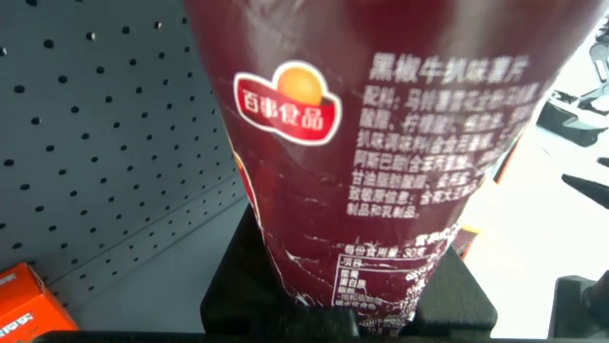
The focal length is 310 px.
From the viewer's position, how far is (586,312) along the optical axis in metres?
0.354

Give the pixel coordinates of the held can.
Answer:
(382, 143)

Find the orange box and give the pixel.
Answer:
(23, 300)
